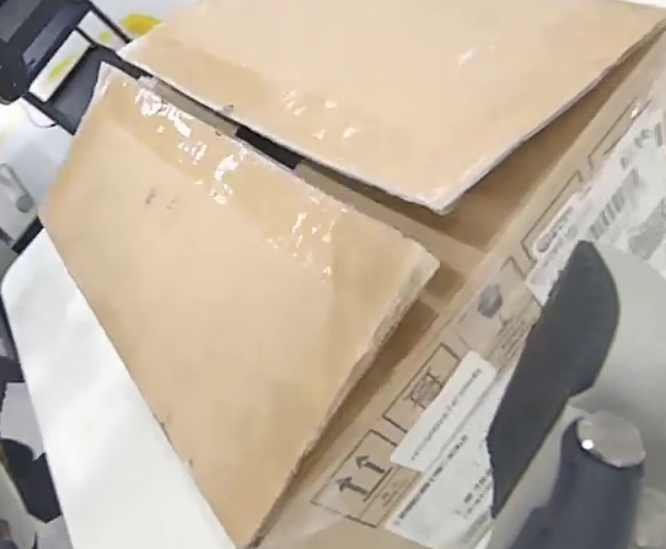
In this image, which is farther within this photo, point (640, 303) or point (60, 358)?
point (60, 358)

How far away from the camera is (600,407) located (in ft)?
0.267

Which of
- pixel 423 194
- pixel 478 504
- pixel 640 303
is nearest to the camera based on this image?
pixel 640 303

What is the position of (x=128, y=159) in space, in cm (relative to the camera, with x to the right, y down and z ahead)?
(-12.0, -6.4, 33.3)

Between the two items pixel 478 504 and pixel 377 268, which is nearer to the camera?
pixel 377 268

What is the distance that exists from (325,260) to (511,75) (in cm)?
9.6

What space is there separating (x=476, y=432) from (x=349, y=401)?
0.079 metres

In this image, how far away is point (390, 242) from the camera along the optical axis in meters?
0.200

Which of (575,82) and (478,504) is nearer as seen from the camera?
(575,82)

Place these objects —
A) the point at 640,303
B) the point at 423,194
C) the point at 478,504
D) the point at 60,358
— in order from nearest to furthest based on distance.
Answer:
the point at 640,303 → the point at 423,194 → the point at 478,504 → the point at 60,358

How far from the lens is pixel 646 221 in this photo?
0.259 m

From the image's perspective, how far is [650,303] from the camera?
0.283 feet

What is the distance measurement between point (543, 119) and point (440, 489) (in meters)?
0.155

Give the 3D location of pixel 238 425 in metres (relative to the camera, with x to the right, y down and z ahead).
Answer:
(-0.035, 0.056, 0.220)

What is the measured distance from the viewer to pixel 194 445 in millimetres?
231

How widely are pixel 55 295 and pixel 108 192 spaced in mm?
343

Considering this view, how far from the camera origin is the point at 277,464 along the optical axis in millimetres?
204

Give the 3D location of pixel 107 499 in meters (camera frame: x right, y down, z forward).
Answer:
(-0.175, 0.176, 0.462)

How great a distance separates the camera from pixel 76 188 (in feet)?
1.196

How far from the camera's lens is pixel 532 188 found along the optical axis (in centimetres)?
20.4

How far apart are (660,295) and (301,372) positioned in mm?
137

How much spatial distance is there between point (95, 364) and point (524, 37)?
1.535 ft

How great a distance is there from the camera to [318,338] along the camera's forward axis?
20.8 cm
